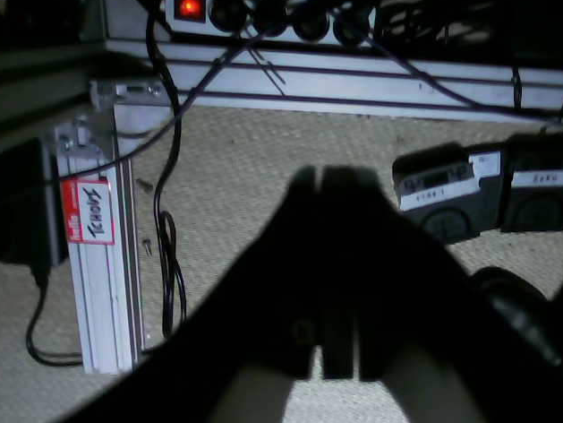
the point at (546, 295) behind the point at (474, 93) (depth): 15.4 cm
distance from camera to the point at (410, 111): 53.6 cm
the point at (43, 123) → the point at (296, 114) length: 28.3 cm
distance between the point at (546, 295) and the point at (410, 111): 36.9 cm
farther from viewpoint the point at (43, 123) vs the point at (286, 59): The point at (286, 59)
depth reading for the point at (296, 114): 59.4 cm
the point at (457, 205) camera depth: 58.8 cm
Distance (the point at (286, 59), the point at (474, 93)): 20.8 cm
